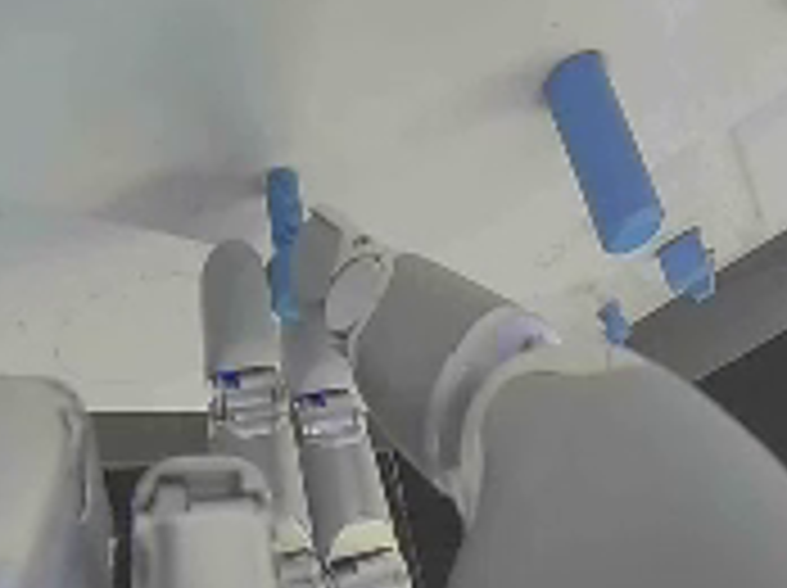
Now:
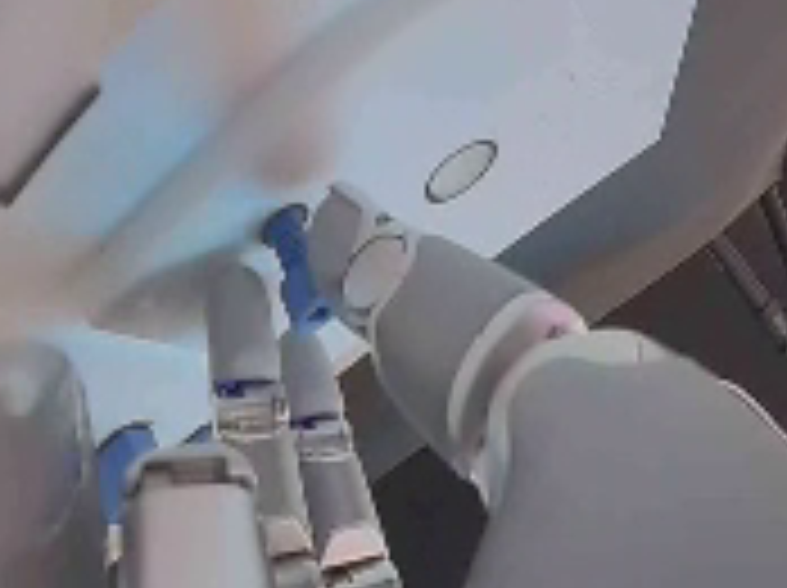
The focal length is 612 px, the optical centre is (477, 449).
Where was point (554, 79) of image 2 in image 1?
out of view
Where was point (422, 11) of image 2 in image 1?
out of view
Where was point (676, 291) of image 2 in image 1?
out of view
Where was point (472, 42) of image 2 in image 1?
out of view
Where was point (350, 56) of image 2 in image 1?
out of view
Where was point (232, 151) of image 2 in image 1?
out of view
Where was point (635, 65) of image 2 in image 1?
out of view
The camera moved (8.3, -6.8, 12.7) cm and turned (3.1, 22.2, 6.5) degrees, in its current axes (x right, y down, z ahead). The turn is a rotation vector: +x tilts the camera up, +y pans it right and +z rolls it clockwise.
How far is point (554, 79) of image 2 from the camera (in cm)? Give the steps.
In image 1: out of view, so can't triangulate
Depth by eye: about 14.9 cm
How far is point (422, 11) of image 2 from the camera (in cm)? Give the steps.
In image 1: out of view, so can't triangulate
Depth by eye: about 9.9 cm
